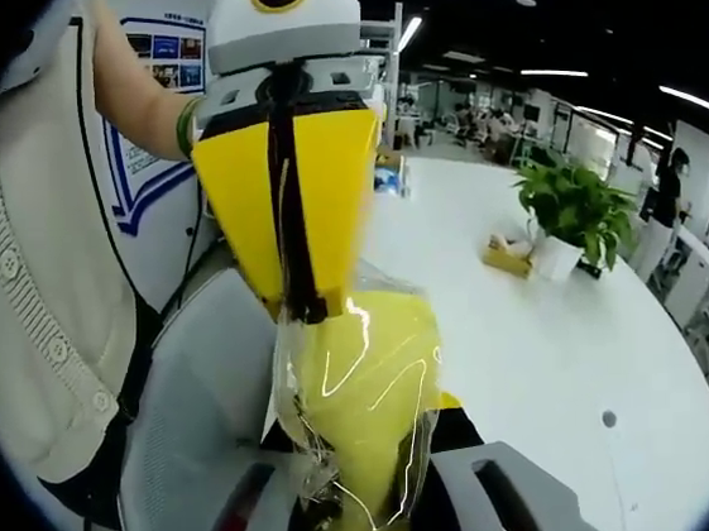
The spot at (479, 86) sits 431.2 centimetres from the camera.
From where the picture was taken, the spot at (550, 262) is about 55.6 centimetres away.
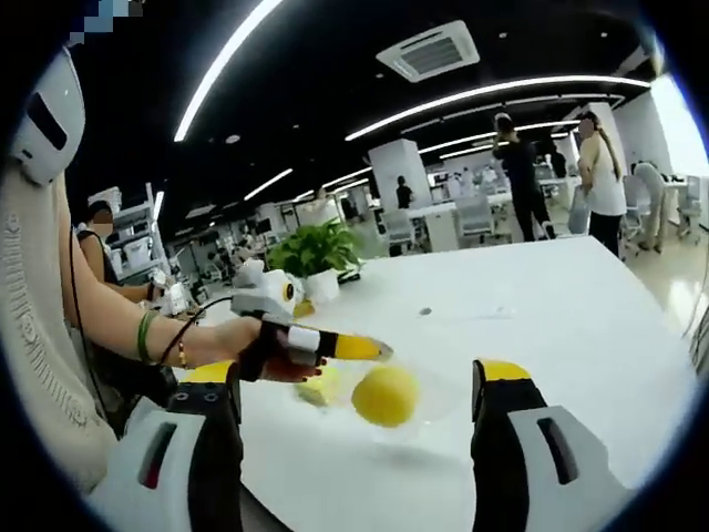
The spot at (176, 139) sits 184.2 centimetres from the camera.
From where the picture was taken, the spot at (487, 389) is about 6.6 centimetres away.
